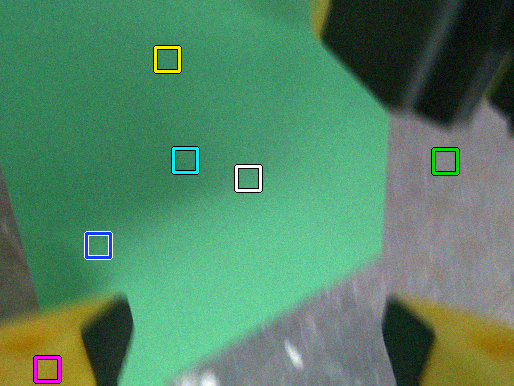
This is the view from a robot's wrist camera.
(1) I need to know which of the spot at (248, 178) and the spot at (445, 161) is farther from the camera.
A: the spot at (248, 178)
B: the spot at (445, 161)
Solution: B
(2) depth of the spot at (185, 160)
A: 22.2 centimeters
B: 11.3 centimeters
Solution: B
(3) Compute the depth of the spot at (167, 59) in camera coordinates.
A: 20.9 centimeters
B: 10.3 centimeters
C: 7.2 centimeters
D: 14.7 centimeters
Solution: B
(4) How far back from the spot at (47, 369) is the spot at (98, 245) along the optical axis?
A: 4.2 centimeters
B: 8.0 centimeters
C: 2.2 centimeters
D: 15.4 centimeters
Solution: A
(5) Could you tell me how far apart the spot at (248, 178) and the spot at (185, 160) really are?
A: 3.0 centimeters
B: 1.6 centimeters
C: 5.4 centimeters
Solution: A
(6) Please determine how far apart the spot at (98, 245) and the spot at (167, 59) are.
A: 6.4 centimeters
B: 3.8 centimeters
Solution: A
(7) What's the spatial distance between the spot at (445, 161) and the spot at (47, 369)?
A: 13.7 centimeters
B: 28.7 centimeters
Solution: B
